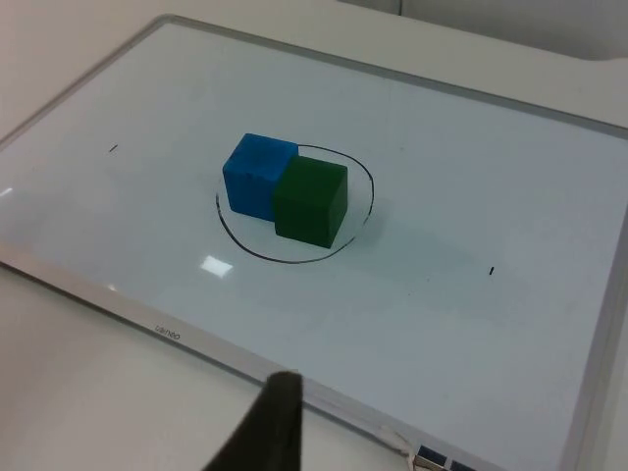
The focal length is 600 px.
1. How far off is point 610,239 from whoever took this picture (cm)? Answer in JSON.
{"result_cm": 49.3}
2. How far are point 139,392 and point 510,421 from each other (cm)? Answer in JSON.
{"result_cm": 25.3}
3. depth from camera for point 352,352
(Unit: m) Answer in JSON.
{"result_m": 0.433}
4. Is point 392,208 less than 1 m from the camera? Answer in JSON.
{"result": true}
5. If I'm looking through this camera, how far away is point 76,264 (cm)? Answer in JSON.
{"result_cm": 50.2}
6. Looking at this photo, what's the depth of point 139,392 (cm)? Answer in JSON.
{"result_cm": 42.3}
